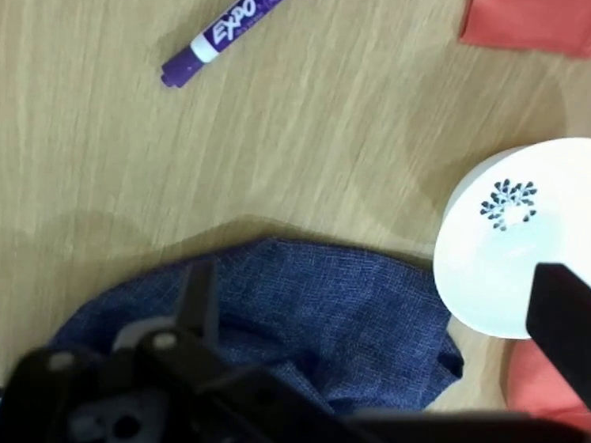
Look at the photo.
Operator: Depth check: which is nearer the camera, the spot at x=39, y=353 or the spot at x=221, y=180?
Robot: the spot at x=39, y=353
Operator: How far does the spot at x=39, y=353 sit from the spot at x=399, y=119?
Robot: 13.3 in
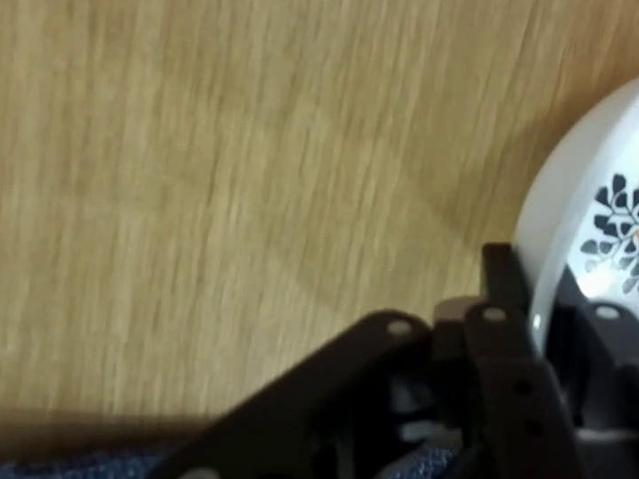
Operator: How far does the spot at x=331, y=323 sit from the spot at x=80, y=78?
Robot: 3.6 in
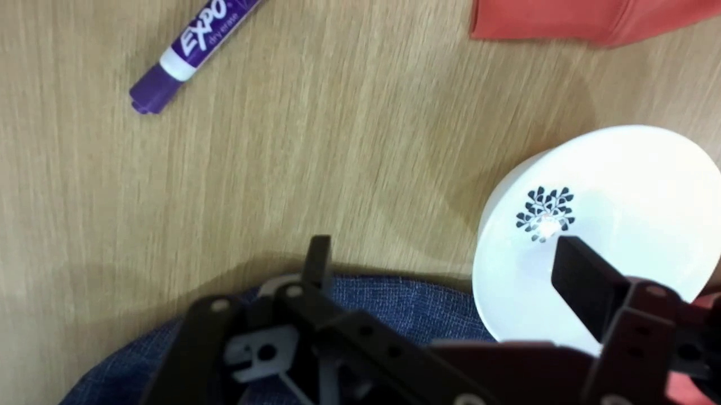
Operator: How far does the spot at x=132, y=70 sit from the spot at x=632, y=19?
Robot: 11.0 in
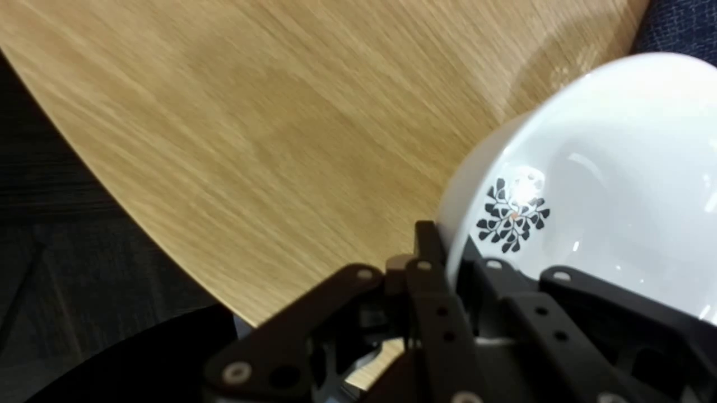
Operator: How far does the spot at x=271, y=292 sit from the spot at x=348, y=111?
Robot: 4.3 in
